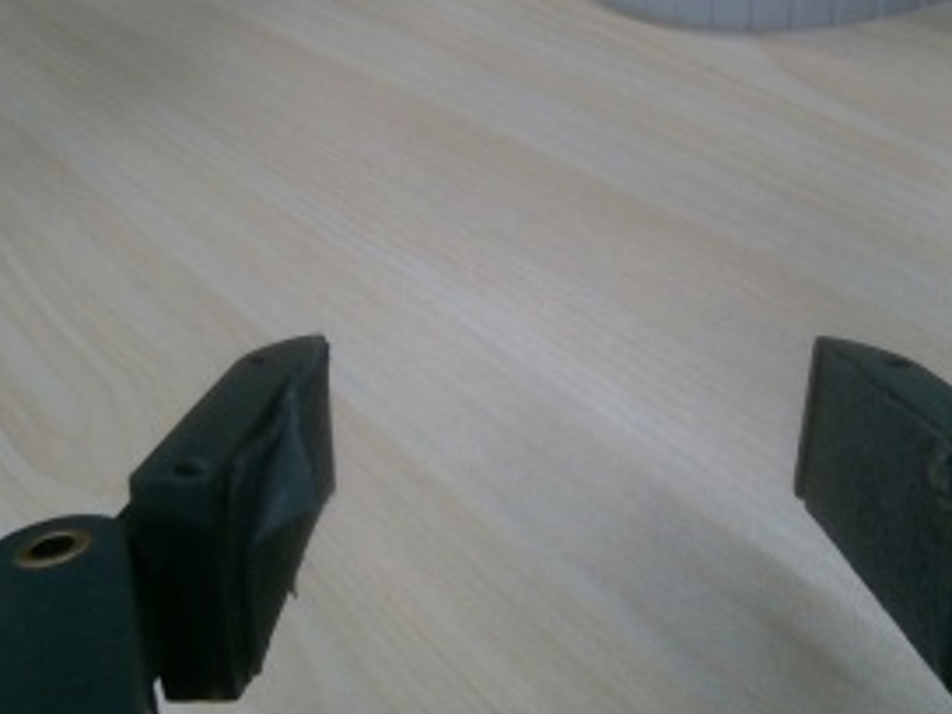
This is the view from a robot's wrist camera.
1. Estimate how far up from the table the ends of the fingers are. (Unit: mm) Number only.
44
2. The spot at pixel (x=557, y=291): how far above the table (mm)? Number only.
0
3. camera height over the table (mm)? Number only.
143
